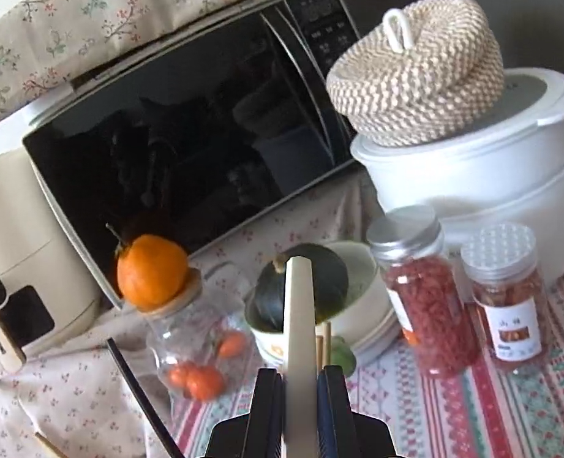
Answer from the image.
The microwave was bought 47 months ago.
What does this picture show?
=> It shows a gripper in front of a cluttered kitchen counter with a microwave, a bowl holding a dark green squash, glass jars, orange fruit and a white pot on patterned cloth.
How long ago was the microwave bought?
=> The microwave was bought 47 months ago.
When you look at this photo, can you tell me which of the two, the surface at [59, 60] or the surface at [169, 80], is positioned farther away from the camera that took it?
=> surface at [169, 80]
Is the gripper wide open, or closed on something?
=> The gripper is closed on a pale, flat, stick-like object.
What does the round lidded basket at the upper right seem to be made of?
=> It seems to be made of woven straw or a similar plant fibre.
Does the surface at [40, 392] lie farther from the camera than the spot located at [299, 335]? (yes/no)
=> Yes.
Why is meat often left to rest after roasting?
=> Resting helps the meat keep its juices when it is cut.
